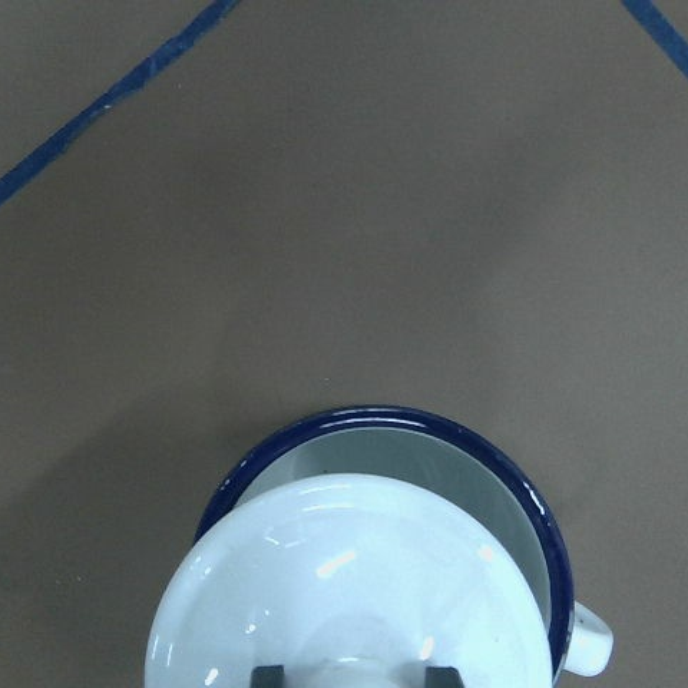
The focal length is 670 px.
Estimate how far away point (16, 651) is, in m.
0.297
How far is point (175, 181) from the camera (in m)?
0.298
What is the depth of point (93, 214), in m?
0.300
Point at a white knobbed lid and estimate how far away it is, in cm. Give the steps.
Pixel: (347, 579)
Edge pixels: (171, 581), (525, 581)
Size in pixels = 525 - 171 = 354 px
Physical size ~ 8.9 cm
Depth = focal length * physical size / size in pixels = 670 * 8.9 / 354 = 16.8 cm
